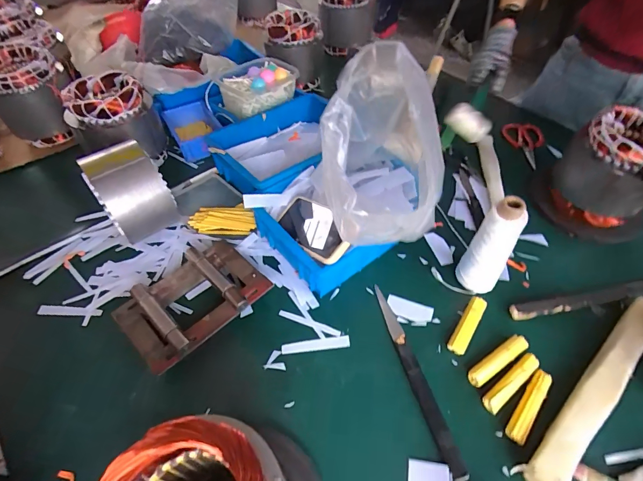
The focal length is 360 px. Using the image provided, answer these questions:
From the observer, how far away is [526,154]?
81.1 cm

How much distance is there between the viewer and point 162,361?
0.49 m

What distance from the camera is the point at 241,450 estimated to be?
0.30 metres

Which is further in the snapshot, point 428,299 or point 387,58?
point 428,299

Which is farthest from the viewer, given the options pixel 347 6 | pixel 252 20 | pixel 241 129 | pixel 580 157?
pixel 252 20

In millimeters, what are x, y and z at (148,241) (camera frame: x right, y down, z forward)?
(-309, 2, 651)

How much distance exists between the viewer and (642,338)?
1.695ft

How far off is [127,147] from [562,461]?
718 millimetres

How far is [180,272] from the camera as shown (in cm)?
57.4

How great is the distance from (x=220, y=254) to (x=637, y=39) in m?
0.91

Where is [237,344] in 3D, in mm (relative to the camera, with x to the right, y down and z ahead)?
(-122, 152, 531)

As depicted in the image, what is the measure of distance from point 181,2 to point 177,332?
80.1cm

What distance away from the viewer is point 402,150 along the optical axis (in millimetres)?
647

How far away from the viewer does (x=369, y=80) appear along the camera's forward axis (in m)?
0.49

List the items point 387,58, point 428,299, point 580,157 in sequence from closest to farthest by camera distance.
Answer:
1. point 387,58
2. point 428,299
3. point 580,157

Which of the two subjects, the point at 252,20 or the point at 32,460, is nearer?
the point at 32,460

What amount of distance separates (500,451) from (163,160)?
787 mm

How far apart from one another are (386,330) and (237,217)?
0.34 metres

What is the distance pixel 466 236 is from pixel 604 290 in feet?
0.72

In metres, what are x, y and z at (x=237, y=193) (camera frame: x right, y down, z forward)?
(-0.171, -0.096, 0.743)

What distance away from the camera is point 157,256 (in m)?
0.63

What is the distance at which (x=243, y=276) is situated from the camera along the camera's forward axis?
0.57 meters

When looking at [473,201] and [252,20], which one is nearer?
[473,201]
